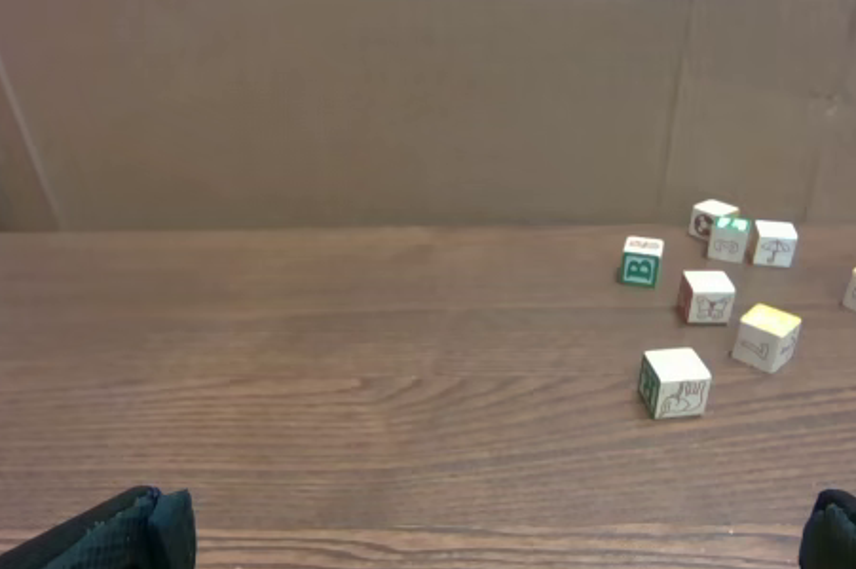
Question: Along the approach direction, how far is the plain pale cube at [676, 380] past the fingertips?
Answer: The plain pale cube at [676, 380]: 22.5 cm.

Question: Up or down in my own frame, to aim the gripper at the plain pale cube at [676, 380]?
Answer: To aim directly at the plain pale cube at [676, 380], the end effector must shift, in its own frame, down.

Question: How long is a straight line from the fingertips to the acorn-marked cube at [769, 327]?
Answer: Looks like 35.4 cm.

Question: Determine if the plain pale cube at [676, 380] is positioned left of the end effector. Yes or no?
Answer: no

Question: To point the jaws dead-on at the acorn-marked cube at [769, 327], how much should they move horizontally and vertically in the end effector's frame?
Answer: It's 18.9 cm right and 11.3 cm down in the gripper's frame.

